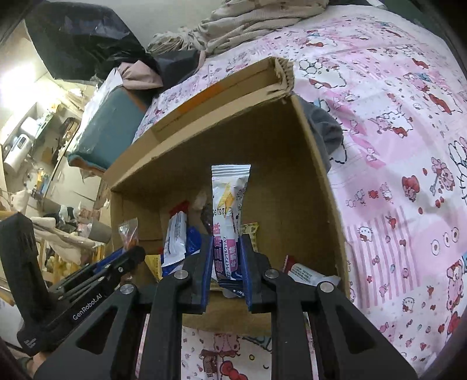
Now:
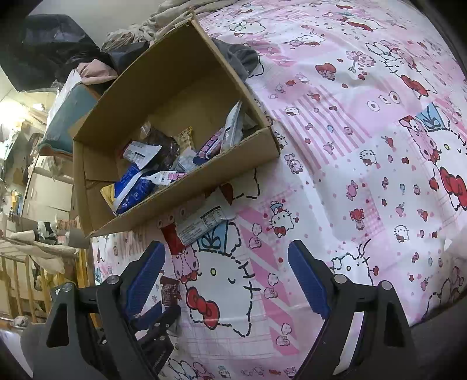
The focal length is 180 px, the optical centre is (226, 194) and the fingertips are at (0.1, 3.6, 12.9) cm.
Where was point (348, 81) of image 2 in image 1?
[425, 206]
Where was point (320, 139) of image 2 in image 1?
[380, 278]
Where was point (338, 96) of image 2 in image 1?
[411, 225]
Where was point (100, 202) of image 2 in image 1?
[144, 270]
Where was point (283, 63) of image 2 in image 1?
[370, 160]
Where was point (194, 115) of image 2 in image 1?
[261, 207]
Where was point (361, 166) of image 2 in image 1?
[399, 311]
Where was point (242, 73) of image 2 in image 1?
[326, 162]
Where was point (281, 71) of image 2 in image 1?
[366, 171]
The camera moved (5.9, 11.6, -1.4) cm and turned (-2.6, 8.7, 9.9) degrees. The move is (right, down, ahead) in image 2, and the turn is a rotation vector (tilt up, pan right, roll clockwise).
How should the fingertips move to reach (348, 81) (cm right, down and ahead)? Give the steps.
Match in image 1: (425, 206)
Lens distortion: too large to triangulate
Estimated depth ≈ 15.7 cm
Right of the camera ≈ 15.7 cm
Down from the camera ≈ -14.5 cm
Offset = (right, down, depth) - fingertips = (15.7, -14.5, 15.7) - (0.1, 3.6, 12.9) = (15.6, -18.1, 2.8) cm
Between the fingers? no
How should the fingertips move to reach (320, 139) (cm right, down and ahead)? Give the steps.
Match in image 1: (380, 278)
Lens distortion: too large to triangulate
Estimated depth ≈ 16.7 cm
Right of the camera ≈ 10.1 cm
Down from the camera ≈ -5.9 cm
Offset = (right, down, depth) - fingertips = (10.1, -5.9, 16.7) - (0.1, 3.6, 12.9) = (10.0, -9.5, 3.8) cm
Between the fingers? no
